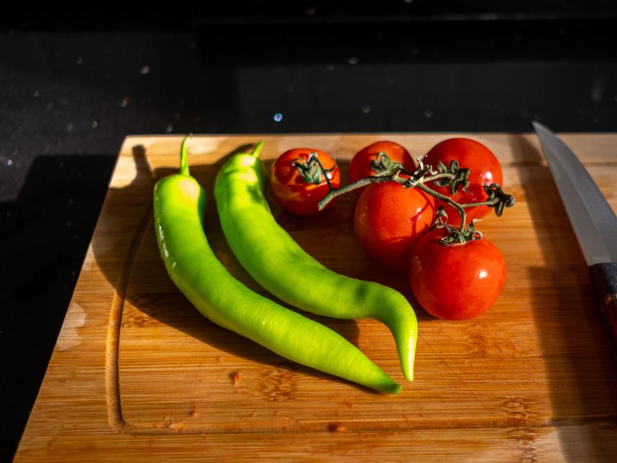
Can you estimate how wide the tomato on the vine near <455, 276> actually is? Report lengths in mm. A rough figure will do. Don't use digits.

Forty-five millimetres

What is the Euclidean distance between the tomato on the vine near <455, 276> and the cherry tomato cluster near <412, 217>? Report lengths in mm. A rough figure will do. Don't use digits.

Forty-one millimetres

